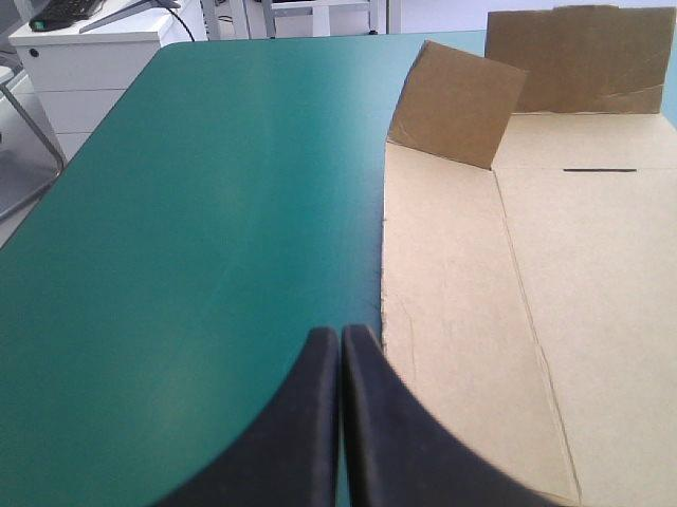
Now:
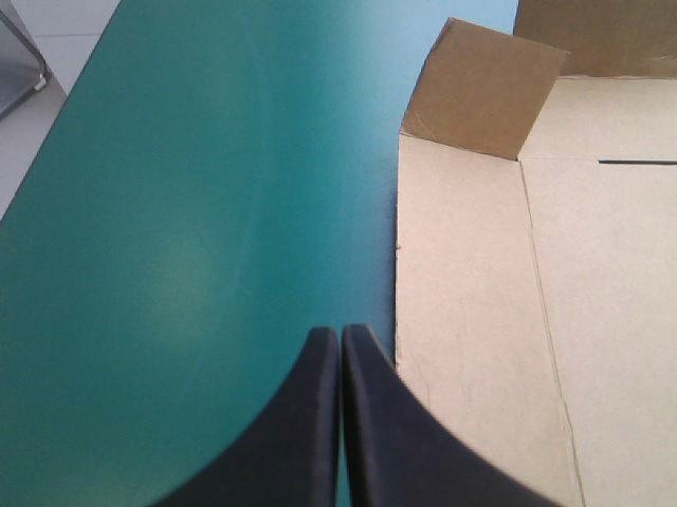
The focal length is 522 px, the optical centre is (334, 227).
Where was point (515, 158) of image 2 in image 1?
[489, 167]
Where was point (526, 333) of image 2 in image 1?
[503, 294]
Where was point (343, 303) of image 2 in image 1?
[334, 275]
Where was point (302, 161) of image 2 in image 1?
[299, 172]
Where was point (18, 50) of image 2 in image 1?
[37, 153]
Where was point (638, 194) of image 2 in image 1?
[600, 192]
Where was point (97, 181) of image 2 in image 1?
[114, 188]
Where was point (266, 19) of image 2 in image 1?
[271, 77]
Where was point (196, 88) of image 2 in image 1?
[207, 123]
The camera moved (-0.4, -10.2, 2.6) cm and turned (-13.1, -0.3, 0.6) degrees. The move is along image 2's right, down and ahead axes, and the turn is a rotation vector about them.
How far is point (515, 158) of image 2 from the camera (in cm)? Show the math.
Same point in image 1: (489, 167)
Lens distortion: small
Corrected for the turn = (489, 167) rotated by (13.1, 0.3, -0.6) degrees = (499, 39)
Parallax in y = 39 - 158 = -119 px
Pixels from centre = 39 - 227 = -188 px
Depth = (focal length * move down - pixels from centre * move ahead) / parallax = (522 * (-10.2) - (-188) * 2.6) / (-119) = (-5324.4 - (-488.8)) / (-119) = -4835.6 / (-119) = 40.6 cm
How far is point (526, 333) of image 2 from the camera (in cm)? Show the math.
Same point in image 1: (503, 294)
Lens distortion: small
Corrected for the turn = (503, 294) rotated by (13.1, 0.3, -0.6) degrees = (506, 172)
Parallax in y = 172 - 333 = -161 px
Pixels from centre = 172 - 227 = -55 px
Depth = (focal length * move down - pixels from centre * move ahead) / parallax = (522 * (-10.2) - (-55) * 2.6) / (-161) = (-5324.4 - (-143)) / (-161) = -5181.4 / (-161) = 32.2 cm
